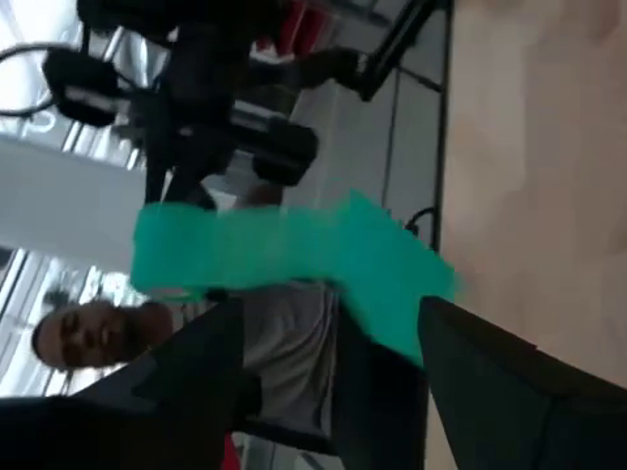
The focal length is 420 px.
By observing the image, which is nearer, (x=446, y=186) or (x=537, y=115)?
(x=537, y=115)

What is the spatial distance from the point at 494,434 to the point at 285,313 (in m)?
1.044

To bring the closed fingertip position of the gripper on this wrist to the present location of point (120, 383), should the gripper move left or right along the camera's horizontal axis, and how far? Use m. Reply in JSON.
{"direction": "left", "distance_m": 0.032}

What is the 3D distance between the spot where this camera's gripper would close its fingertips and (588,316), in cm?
22.2

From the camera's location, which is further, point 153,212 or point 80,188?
point 80,188

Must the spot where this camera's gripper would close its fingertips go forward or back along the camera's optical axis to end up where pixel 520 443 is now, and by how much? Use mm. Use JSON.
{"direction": "back", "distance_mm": 43}

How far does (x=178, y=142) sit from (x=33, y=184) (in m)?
2.545

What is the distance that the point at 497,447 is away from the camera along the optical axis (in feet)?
0.240

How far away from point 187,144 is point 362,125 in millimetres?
3338

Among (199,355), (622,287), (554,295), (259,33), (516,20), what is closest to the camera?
(199,355)

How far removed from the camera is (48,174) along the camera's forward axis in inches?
91.91

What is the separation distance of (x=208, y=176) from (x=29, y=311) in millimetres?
3961

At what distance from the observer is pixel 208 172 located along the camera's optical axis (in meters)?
0.299

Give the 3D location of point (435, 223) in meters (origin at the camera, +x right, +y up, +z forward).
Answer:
(0.131, 0.012, 0.466)

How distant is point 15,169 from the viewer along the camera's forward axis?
2.311m

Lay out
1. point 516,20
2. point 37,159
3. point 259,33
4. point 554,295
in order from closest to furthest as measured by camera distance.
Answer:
point 554,295 < point 259,33 < point 516,20 < point 37,159

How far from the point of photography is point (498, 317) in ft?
1.100

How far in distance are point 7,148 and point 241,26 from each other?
263.4cm

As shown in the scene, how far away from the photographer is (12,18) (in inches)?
113.33

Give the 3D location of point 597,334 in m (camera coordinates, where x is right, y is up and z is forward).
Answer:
(0.164, -0.058, 0.252)

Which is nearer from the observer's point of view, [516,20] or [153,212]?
[153,212]

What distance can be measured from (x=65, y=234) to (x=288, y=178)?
2.454 metres

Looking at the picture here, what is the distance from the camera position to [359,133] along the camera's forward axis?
347.6 cm

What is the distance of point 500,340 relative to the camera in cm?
7.8

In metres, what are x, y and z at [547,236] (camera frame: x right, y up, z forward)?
(0.166, -0.001, 0.309)

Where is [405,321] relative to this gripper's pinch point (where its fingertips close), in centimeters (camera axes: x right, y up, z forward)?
(4.8, -3.1, 13.6)

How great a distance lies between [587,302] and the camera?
0.866 feet
